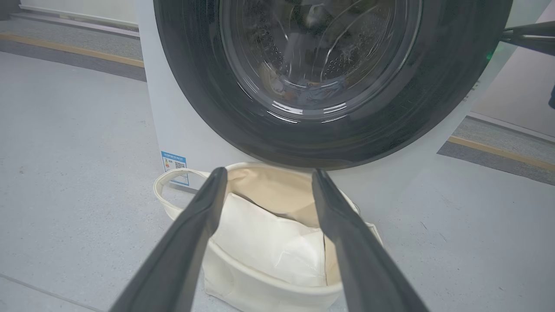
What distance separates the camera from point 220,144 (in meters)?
0.490

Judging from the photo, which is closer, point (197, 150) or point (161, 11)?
point (161, 11)

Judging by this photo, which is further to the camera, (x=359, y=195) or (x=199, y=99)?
(x=359, y=195)

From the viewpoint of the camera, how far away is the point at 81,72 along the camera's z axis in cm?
115.0

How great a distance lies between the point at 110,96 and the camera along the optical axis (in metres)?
1.009

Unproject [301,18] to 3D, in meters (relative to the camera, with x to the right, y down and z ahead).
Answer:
(0.042, -0.222, 0.350)

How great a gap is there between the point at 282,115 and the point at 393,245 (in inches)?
20.83

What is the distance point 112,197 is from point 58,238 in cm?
14.8

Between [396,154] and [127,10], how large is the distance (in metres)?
1.564

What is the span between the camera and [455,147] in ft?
3.498

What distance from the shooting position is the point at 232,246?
43.0 centimetres

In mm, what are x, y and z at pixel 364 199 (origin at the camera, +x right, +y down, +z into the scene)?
(218, 120, 522)

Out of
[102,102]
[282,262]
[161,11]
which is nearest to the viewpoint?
[161,11]

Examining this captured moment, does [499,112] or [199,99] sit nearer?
[199,99]

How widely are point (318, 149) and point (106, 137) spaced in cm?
81.7

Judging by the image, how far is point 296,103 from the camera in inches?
16.75

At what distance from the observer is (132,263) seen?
1.542 ft

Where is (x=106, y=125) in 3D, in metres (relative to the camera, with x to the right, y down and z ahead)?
(-0.687, -0.102, 0.838)

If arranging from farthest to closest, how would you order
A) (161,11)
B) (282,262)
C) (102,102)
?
(102,102) → (282,262) → (161,11)

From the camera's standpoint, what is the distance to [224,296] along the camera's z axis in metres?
0.387

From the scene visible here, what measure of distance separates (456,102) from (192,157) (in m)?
0.544

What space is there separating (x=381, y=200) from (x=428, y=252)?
0.294 m

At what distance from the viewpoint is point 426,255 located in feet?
2.011
